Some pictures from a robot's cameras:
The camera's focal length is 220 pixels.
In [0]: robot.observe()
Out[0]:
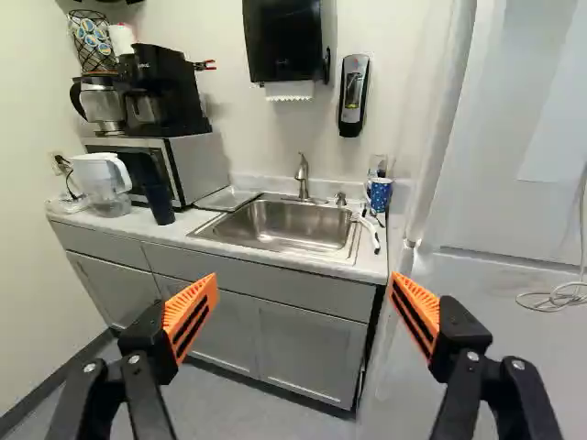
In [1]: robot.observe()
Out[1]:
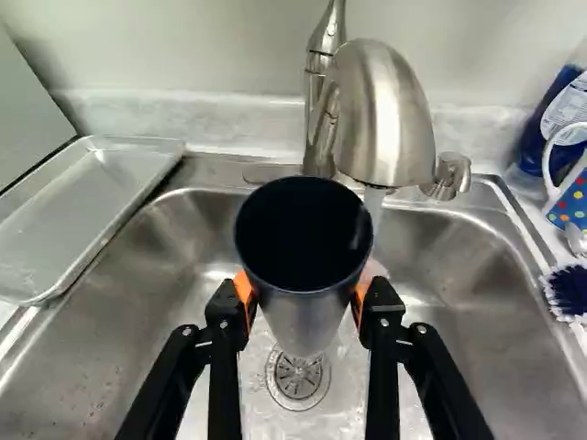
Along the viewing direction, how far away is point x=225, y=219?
About 38.6 centimetres.
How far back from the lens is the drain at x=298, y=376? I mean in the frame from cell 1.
About 36.5 centimetres.
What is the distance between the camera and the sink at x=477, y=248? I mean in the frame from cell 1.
About 29.4 centimetres.
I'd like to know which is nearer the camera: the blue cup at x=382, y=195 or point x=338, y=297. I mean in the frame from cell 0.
Point x=338, y=297.
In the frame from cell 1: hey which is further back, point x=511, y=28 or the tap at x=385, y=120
Point x=511, y=28.
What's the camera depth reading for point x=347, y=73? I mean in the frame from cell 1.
About 12.0 centimetres.
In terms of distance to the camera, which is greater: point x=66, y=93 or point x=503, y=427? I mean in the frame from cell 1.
Point x=66, y=93.
